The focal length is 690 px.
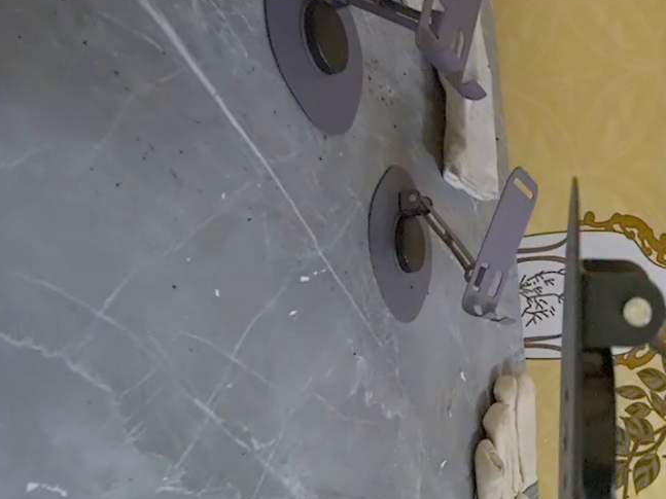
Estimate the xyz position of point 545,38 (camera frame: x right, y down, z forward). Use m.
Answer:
(0.216, -0.204, 0.680)

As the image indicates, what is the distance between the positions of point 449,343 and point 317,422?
17.3cm

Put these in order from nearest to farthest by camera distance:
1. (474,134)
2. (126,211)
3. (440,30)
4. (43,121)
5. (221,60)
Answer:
(43,121)
(126,211)
(221,60)
(440,30)
(474,134)

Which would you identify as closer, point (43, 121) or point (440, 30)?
point (43, 121)

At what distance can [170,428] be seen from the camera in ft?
0.827

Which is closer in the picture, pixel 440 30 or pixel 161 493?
pixel 161 493

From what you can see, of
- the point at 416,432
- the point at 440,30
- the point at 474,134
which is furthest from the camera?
the point at 474,134

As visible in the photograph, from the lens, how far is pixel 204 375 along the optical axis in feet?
0.875

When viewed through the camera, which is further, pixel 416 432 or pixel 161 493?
pixel 416 432

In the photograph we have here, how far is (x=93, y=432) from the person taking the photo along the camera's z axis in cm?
22.6

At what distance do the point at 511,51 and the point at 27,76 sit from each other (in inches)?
22.14

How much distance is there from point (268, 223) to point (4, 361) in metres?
0.119

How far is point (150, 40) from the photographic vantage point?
0.260 meters

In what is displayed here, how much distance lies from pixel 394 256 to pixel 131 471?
202mm

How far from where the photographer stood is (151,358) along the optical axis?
0.811 feet

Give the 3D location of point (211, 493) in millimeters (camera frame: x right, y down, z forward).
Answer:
(-37, 79, 265)

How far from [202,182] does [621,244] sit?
0.507 m

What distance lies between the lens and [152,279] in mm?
251

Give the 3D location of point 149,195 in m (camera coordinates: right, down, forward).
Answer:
(-0.054, -0.016, 0.253)

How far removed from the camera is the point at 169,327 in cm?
25.5

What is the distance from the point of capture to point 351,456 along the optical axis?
34.8cm

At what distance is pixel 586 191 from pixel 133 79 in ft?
1.722

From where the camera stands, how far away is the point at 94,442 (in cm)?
22.7
